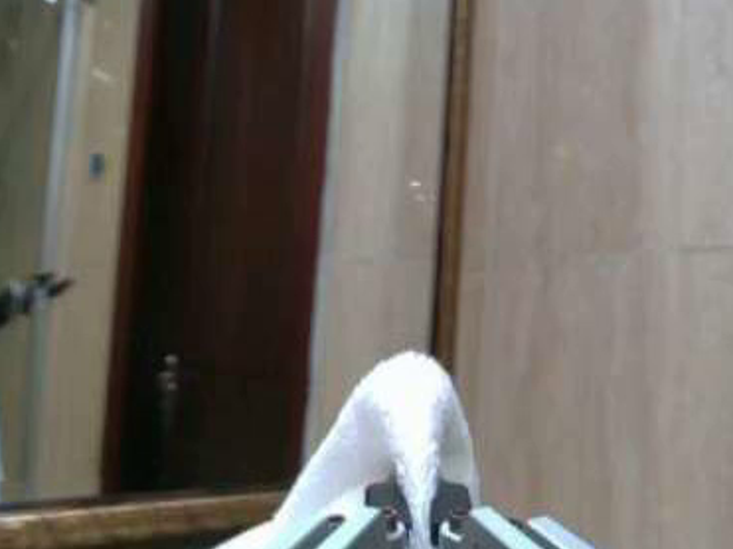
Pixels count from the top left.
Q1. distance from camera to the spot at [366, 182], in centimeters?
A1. Close to 109.2 centimeters.

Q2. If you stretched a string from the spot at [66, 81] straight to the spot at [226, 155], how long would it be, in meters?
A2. Estimated: 0.684 meters.

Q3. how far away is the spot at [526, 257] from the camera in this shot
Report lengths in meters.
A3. Close to 0.875 meters.

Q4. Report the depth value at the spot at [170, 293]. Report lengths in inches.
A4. Depth: 62.7 inches.

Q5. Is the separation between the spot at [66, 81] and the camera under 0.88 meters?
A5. no

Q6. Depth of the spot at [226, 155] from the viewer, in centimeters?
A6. Looks like 154.5 centimeters.

